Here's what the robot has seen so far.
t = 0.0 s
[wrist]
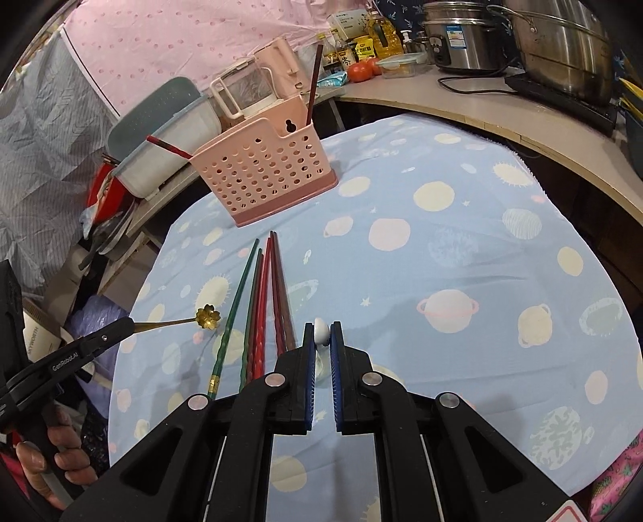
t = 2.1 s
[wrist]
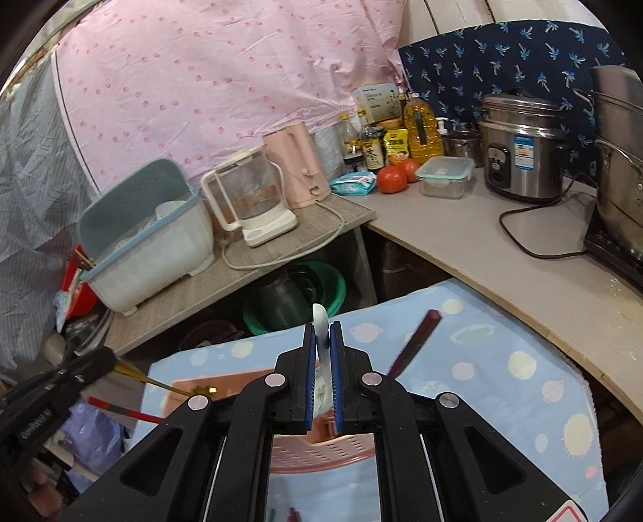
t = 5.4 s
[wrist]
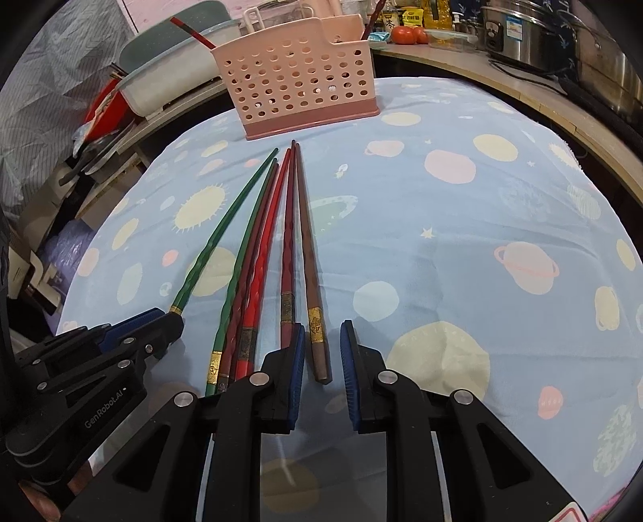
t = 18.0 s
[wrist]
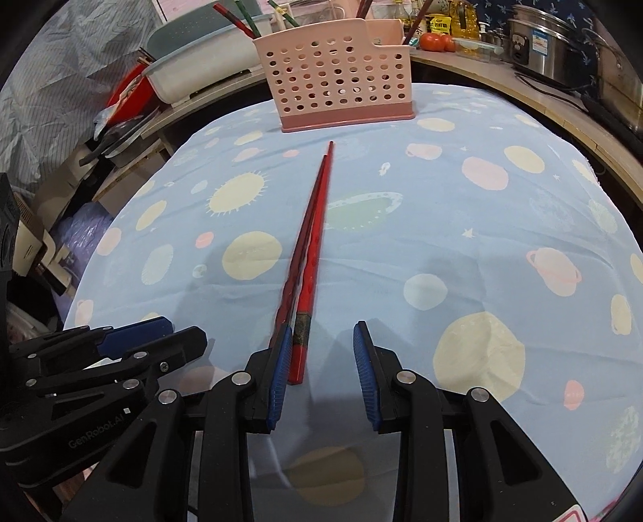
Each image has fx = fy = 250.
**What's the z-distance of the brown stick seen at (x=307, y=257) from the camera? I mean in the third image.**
156 mm

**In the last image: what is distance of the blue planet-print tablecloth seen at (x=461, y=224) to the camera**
154 mm

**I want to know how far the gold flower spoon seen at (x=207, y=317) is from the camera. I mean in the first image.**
250 mm

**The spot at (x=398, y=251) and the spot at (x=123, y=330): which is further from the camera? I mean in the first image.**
the spot at (x=398, y=251)

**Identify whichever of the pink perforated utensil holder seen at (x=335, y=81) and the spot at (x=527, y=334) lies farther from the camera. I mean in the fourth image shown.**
the pink perforated utensil holder seen at (x=335, y=81)

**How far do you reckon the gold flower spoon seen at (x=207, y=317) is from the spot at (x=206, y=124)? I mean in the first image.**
668 mm

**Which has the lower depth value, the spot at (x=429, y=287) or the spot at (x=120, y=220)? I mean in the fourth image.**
the spot at (x=429, y=287)

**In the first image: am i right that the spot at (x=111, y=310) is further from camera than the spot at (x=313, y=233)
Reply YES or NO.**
YES

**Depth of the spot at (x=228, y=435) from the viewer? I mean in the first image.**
49 mm

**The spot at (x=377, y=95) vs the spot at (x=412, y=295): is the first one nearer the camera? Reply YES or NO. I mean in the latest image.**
NO

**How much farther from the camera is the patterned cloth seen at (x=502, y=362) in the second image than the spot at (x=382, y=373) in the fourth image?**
170 mm

